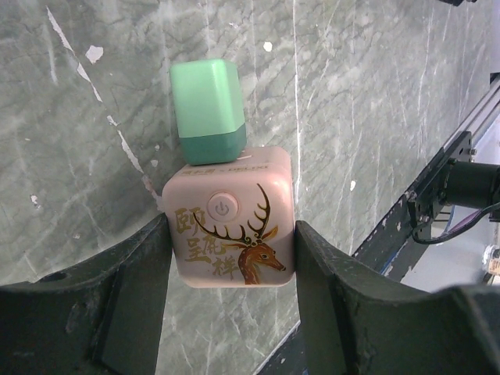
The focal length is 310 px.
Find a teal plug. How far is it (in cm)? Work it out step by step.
Location: (205, 85)
Edge pixels: (202, 60), (216, 163)
Size in the image = √((216 − 202)² + (163 − 60)²) = 104 px
Real size ≈ 4.5 cm
Depth = focal length × real size / size in the image = 310 × 4.5 / 104 = 13.4 cm
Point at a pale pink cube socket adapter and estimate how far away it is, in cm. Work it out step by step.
Location: (230, 210)
Edge pixels: (169, 222), (293, 215)
Size in the image = √((293 − 169)² + (222 − 215)²) = 124 px
Real size ≈ 5.4 cm
Depth = focal length × real size / size in the image = 310 × 5.4 / 124 = 13.5 cm
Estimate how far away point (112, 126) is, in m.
0.154
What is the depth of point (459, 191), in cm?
40.5
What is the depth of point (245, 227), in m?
0.129
